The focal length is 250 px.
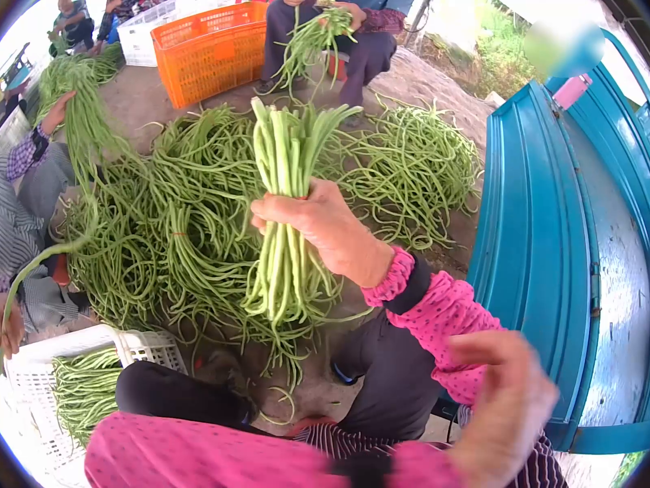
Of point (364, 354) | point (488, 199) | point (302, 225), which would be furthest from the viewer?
point (488, 199)

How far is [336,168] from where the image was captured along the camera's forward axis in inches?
34.93

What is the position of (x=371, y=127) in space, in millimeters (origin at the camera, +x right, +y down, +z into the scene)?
(196, -499, 975)

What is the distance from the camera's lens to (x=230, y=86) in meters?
0.891

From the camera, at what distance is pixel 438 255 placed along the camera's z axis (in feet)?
2.806

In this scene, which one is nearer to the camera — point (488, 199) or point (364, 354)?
point (364, 354)

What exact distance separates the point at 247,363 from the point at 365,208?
2.096ft

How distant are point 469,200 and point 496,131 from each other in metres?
0.344

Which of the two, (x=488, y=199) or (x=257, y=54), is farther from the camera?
(x=257, y=54)

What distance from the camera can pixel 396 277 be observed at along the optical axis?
8.61 inches

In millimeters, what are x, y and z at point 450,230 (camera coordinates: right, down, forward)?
(497, -53, 900)

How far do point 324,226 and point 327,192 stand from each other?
0.144 feet

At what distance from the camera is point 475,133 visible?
3.781 feet

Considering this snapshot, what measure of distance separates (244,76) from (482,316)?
1180mm

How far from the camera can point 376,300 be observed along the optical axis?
234 mm

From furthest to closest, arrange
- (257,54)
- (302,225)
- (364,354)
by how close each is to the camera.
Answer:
(257,54) → (364,354) → (302,225)

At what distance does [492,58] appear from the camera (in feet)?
9.969

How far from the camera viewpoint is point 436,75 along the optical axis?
1383 mm

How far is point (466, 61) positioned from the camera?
7.935 feet

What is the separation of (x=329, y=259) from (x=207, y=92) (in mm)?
1039

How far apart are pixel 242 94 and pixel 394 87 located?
798mm

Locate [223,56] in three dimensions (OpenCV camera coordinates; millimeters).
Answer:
(-418, -754, 739)
